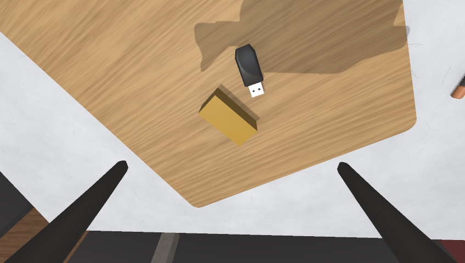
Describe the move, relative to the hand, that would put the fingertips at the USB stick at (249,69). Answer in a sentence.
For the jaws to reach the USB stick at (249,69), they need to travel 14 mm right, 24 mm up and 95 mm forward.
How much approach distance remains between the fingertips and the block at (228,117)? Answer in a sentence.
The gripper's remaining advance to be level with the block at (228,117) is 85 mm.
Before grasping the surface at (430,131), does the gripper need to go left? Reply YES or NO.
NO
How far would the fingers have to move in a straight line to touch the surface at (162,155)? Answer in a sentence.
The distance separating the surface at (162,155) from the fingertips is 161 mm.
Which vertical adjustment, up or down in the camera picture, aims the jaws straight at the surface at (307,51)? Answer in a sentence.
In my own camera frame, to point at the surface at (307,51) I have to go up.
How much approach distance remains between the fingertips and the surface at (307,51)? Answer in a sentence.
The forward offset of the surface at (307,51) from the gripper's fingertips along the tool axis is 101 mm.
